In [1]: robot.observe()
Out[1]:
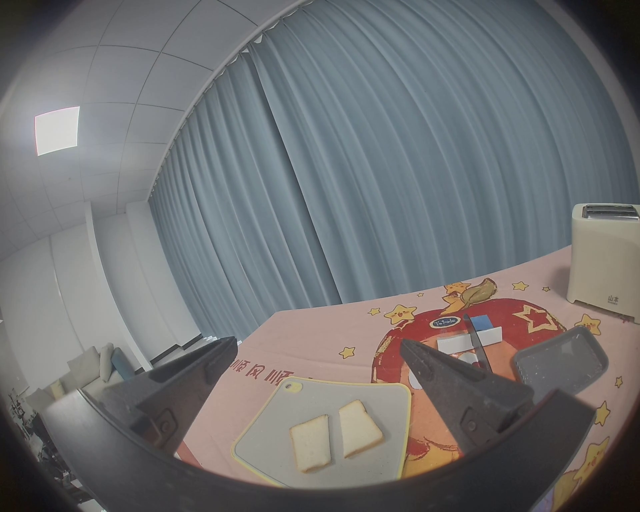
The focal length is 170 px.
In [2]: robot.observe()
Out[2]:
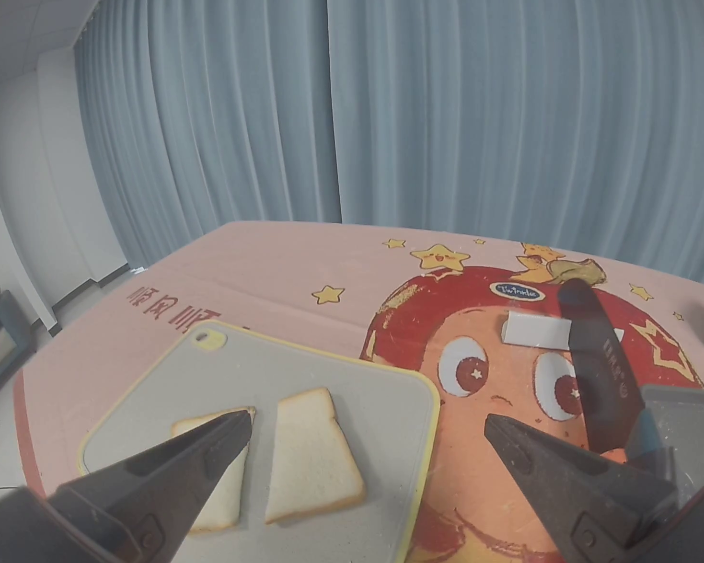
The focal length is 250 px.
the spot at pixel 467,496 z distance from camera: 101 millimeters
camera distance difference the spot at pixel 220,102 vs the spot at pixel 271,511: 889 millimeters
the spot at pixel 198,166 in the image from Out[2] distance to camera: 1245 millimeters
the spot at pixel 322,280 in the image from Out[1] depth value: 1156 millimeters
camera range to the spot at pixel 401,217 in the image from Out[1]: 866 millimeters
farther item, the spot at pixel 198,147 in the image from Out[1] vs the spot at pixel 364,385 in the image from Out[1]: the spot at pixel 198,147 in the image from Out[1]
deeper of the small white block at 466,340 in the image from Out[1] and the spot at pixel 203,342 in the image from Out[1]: the spot at pixel 203,342 in the image from Out[1]
